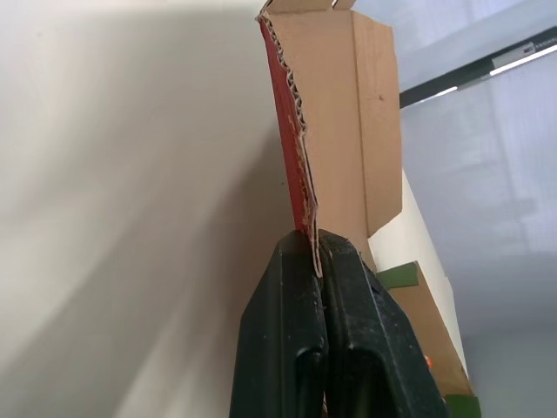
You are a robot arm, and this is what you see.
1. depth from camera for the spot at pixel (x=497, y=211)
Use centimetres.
84.3
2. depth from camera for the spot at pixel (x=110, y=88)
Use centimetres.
13.9
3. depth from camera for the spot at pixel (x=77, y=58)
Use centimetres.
13.4
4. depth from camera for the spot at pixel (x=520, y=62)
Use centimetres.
66.0
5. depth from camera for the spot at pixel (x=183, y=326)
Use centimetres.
13.1
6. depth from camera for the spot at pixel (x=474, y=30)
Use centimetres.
65.2
